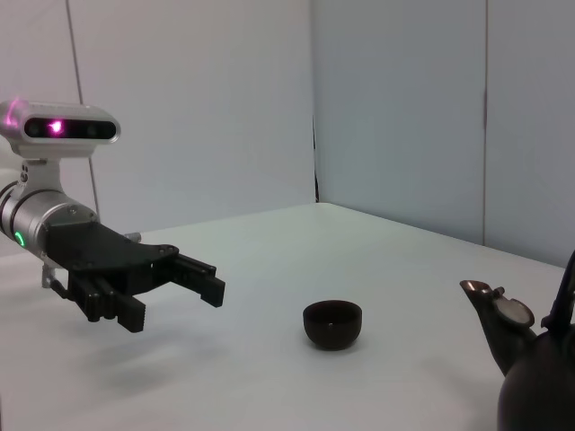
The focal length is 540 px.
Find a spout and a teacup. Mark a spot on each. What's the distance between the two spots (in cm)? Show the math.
Spout: at (489, 309), depth ≈ 32.4 cm
Teacup: at (332, 322), depth ≈ 47.7 cm
Difference in the image plane ≈ 9.0 cm
Depth difference = 47.7 − 32.4 = 15.3 cm
Straight-line distance = √(difference in the image plane² + depth difference²) = √(9.0² + 15.3²) = 17.8 cm
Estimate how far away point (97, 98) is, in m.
0.824
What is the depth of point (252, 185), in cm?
97.9
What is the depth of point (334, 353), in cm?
45.6
